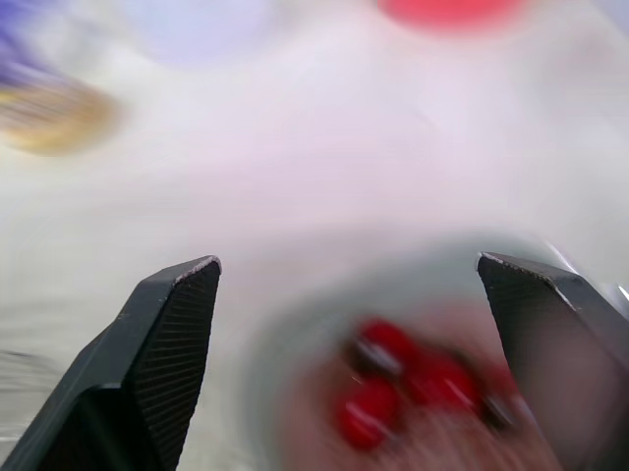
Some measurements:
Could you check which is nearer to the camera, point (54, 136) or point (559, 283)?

point (559, 283)

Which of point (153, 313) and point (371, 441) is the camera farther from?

point (371, 441)

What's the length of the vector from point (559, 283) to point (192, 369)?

approx. 0.073 m

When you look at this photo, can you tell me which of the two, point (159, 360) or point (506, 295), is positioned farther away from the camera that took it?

point (506, 295)

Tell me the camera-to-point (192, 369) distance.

approx. 0.078 m

